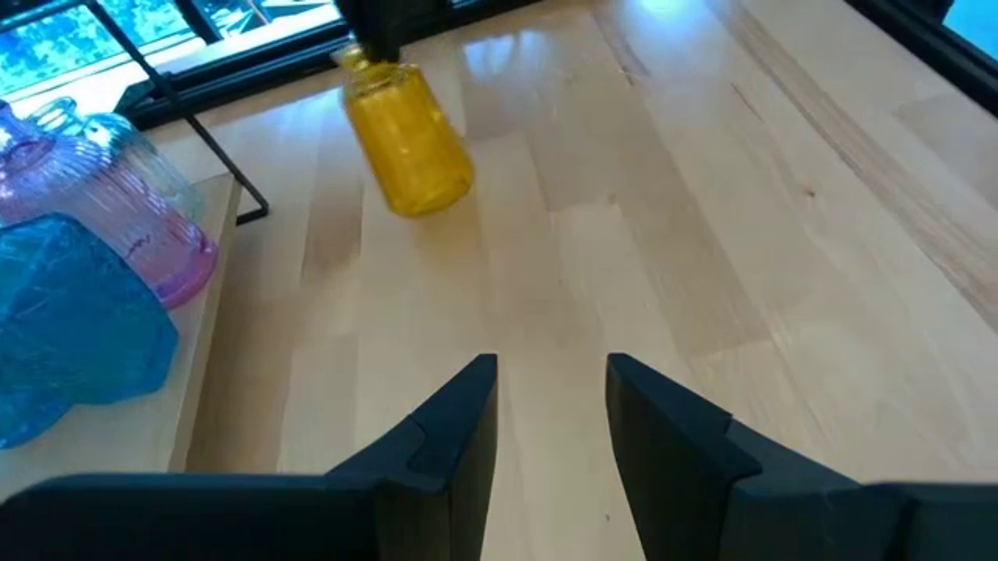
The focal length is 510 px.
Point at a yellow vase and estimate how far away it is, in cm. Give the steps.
Pixel: (410, 142)
Opposite edges: (375, 65), (440, 208)
Apparent span = sqrt((440 - 375)^2 + (208 - 65)^2) = 157 px
Actual span: about 9.2 cm
Distance from the camera = focal length * actual span / apparent span = 510 * 9.2 / 157 = 29.9 cm
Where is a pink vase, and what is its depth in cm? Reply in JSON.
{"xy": [64, 178], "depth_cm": 25.9}
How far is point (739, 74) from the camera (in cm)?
38.6
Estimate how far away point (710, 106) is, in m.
0.373
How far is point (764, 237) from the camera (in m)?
0.298
